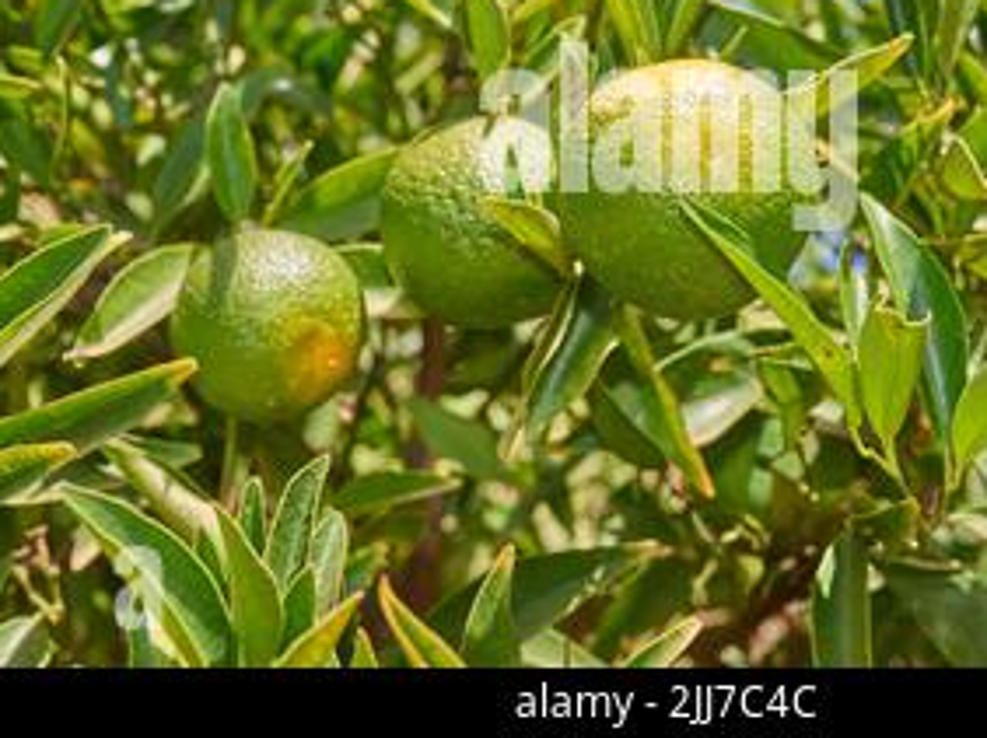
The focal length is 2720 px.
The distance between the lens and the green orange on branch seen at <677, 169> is 62.0 centimetres.
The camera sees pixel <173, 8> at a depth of 81.6 centimetres.
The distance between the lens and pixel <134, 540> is 61.1 centimetres.
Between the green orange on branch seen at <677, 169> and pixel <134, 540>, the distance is 14.8 centimetres.
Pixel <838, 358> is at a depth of 61.4 centimetres.
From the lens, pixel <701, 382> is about 72.0 centimetres away.
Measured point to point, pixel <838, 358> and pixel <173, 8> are 29.0 centimetres apart.
